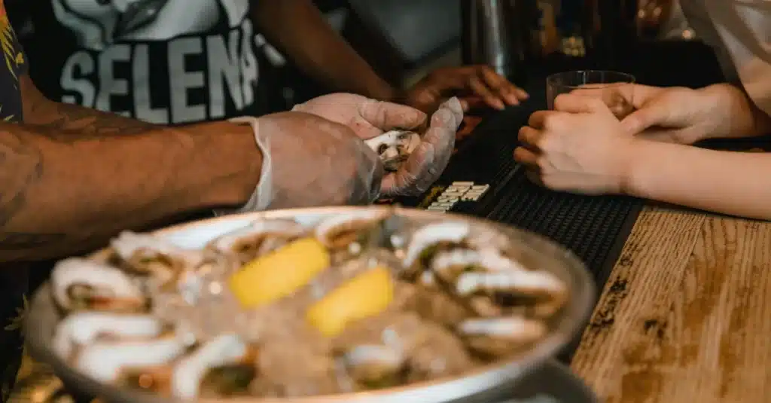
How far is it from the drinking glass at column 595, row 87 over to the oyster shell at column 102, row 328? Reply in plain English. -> Best guess: 650mm.
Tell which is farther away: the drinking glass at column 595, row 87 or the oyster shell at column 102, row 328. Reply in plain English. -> The drinking glass is further away.
